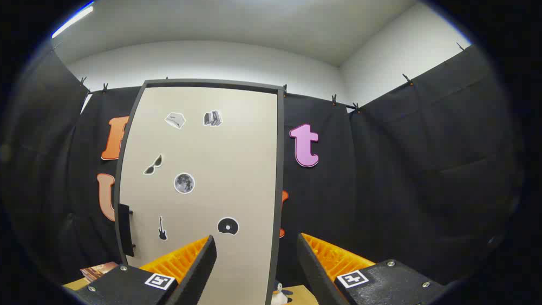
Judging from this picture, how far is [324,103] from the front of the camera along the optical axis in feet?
4.424

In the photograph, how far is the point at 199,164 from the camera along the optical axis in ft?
1.180

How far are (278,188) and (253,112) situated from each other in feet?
0.698

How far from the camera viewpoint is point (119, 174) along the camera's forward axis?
0.307 m

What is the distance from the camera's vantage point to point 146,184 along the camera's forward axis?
1.047 ft

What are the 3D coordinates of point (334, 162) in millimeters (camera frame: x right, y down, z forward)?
(444, 77, 1188)

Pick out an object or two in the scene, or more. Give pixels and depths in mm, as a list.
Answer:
- shoe cabinet (202, 200): 340 mm

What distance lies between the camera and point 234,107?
1.361 feet

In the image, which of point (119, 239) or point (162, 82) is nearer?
point (119, 239)

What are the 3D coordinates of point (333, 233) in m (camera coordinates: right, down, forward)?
(0.436, 0.616, 1.028)

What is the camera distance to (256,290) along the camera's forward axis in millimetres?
306

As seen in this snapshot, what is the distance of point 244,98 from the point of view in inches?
16.85

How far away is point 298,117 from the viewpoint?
1.253 m

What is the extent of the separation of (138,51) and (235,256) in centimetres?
228.5

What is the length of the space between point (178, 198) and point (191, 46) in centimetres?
192.8

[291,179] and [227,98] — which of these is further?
[291,179]

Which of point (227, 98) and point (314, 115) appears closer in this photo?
point (227, 98)

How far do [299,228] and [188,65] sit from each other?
5.965 ft
